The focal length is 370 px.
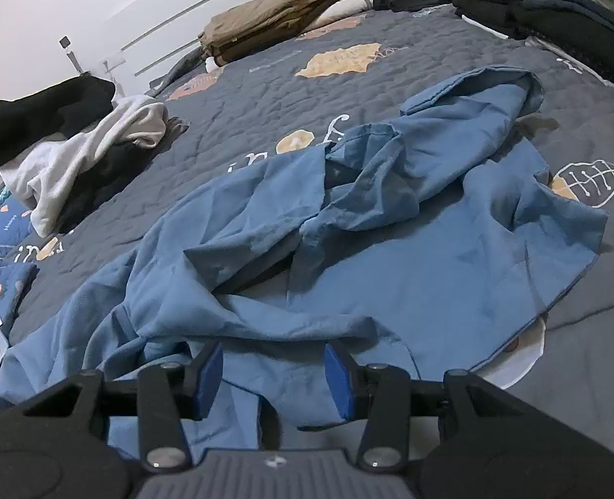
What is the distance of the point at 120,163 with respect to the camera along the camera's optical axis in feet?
2.178

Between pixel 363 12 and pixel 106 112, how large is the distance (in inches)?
40.40

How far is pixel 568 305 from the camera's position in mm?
192

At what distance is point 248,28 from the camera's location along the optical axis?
1204 millimetres

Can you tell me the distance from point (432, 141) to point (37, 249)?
30.59 inches

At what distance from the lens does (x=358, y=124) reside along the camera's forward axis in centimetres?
48.0

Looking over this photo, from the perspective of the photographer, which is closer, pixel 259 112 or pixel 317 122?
pixel 317 122

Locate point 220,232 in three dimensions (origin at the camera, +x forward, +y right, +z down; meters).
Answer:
(0.337, -0.080, -0.016)

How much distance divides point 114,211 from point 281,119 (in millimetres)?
341

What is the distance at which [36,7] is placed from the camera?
52.67 inches

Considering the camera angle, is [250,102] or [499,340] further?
[250,102]

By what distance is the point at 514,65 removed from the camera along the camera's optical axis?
1.516 feet

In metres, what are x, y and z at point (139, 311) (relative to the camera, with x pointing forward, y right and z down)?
(0.260, -0.128, 0.047)

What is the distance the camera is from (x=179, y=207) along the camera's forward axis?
34.4 centimetres

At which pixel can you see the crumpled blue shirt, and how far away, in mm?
(378, 238), 295 mm

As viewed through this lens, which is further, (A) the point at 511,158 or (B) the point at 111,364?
(A) the point at 511,158

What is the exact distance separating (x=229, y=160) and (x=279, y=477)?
555 millimetres

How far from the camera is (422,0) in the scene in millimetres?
974
